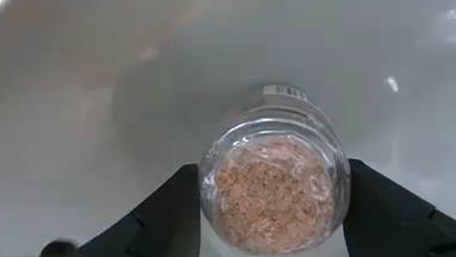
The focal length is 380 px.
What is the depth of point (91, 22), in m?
0.132
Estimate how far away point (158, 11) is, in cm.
13.6
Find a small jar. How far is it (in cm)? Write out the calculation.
Position in the image: (272, 166)
Edge pixels: (219, 235), (330, 124)
Span in the image = sqrt((330 - 219)^2 + (235 - 124)^2) = 157 px
Actual span: about 3.8 cm
Depth = focal length * actual span / span in the image = 380 * 3.8 / 157 = 9.2 cm
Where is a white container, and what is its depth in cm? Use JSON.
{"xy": [403, 2], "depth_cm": 12.3}
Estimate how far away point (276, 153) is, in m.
0.085
